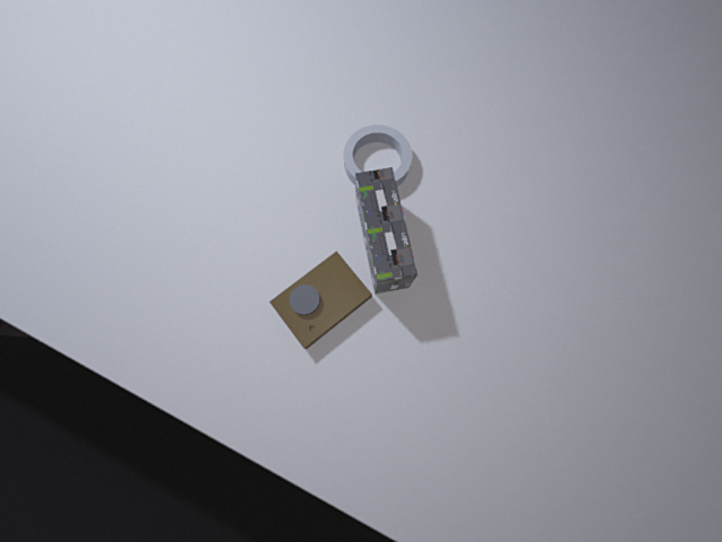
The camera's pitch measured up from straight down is 15 degrees.
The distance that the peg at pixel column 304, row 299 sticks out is 7 mm.
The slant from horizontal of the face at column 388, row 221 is 0 degrees.
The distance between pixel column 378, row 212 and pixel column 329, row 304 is 137 mm.
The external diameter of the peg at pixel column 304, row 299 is 40 mm.
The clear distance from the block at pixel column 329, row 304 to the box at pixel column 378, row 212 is 6 mm.
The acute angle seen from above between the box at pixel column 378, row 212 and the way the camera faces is 11 degrees.
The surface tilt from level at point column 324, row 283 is 0 degrees.
